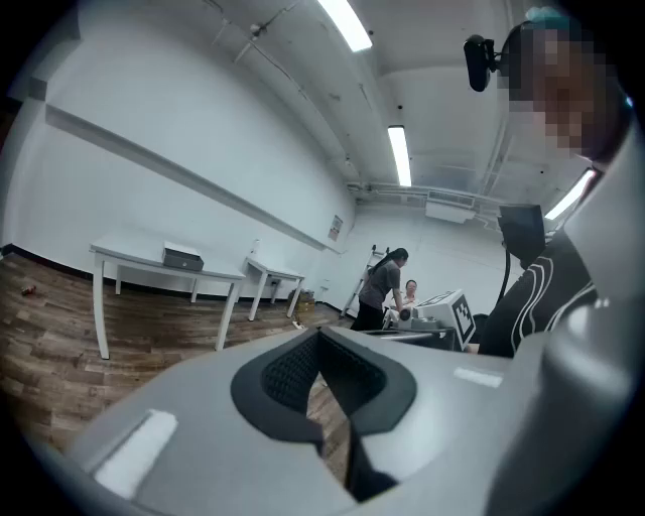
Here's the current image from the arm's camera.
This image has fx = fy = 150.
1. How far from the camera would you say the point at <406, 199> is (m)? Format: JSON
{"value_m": 3.128}
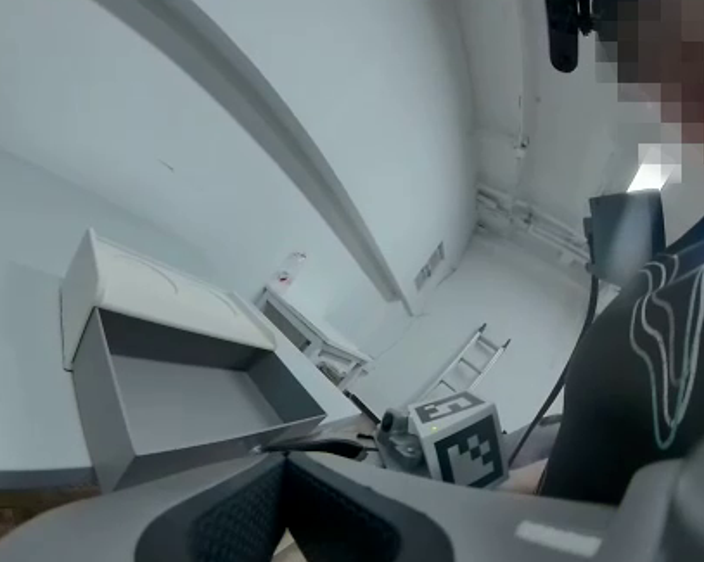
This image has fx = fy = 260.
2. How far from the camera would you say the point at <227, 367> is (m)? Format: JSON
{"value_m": 0.292}
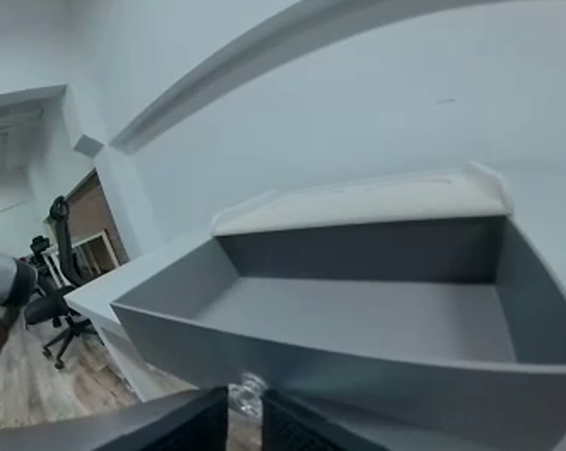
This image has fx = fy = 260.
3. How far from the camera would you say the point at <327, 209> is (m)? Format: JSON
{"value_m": 0.213}
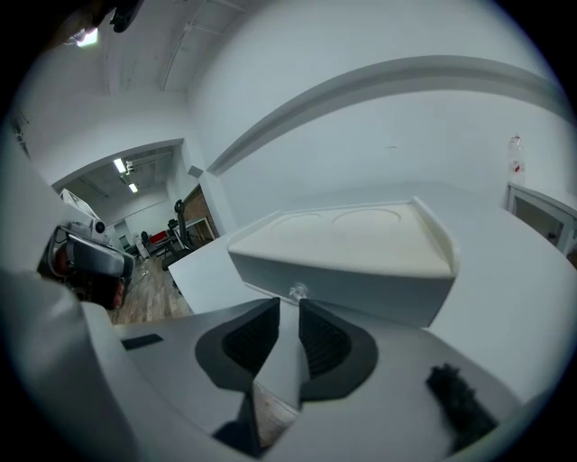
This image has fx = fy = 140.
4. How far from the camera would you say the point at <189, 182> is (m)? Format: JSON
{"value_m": 2.695}
